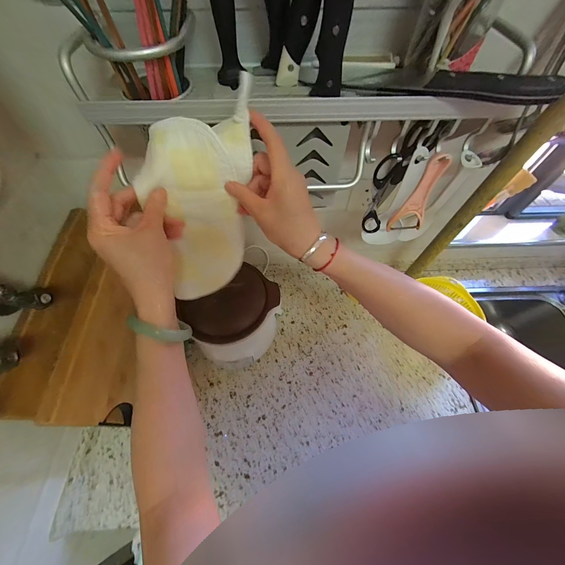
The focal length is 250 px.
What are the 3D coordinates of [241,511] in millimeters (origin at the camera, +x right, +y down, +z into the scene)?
(-82, 462, 508)

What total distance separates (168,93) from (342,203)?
38.9cm

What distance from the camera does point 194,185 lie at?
286mm

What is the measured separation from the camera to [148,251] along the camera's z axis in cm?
25.0

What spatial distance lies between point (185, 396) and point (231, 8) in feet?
1.400

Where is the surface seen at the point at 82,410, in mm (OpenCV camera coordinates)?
(-273, 175, 344)

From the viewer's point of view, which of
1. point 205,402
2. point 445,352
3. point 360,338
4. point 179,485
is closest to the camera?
point 179,485

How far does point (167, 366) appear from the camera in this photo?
268 millimetres

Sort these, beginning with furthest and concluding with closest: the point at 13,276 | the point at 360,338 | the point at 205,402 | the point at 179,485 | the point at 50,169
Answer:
the point at 360,338 → the point at 205,402 → the point at 50,169 → the point at 13,276 → the point at 179,485

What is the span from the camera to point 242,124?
0.843 feet

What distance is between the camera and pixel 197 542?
0.244m

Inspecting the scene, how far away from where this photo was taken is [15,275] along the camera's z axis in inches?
16.40

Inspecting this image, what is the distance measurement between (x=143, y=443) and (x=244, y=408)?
15.25 inches

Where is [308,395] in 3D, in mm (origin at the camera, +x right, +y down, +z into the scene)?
(63, 280, 623)

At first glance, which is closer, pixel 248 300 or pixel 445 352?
pixel 445 352

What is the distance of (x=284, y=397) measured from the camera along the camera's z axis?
0.621 m

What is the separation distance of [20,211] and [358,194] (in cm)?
62.7

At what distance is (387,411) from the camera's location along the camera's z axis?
0.607m

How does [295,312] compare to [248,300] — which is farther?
[295,312]

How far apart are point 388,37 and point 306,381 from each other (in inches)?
25.85

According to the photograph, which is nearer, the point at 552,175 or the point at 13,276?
the point at 13,276

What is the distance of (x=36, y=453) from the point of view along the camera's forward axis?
17.41 inches

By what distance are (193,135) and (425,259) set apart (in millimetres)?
576
